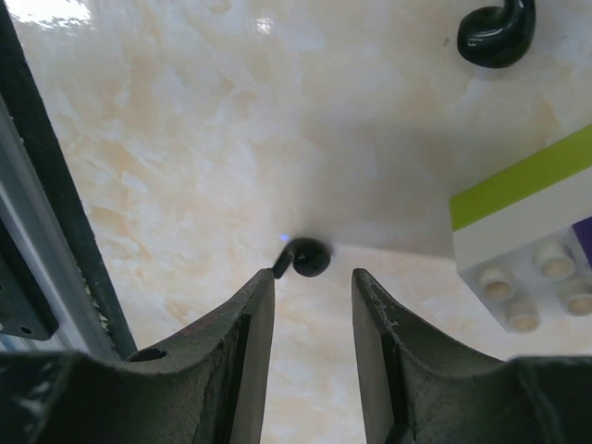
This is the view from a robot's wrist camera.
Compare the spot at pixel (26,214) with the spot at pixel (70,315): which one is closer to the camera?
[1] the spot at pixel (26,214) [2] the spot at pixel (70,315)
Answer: [1]
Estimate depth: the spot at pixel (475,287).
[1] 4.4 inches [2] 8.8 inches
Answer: [1]
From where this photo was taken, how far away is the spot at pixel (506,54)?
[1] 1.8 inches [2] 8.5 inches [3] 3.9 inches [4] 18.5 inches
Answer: [3]
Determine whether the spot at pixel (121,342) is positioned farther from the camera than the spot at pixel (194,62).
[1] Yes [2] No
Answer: [1]
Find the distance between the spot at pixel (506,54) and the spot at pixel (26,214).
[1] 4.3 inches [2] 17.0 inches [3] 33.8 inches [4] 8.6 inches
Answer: [4]
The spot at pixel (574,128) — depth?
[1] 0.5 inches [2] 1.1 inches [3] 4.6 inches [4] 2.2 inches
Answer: [3]
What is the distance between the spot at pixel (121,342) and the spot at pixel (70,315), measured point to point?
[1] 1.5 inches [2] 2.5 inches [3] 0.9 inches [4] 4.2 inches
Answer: [1]
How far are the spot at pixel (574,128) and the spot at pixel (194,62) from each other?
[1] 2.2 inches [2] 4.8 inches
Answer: [2]
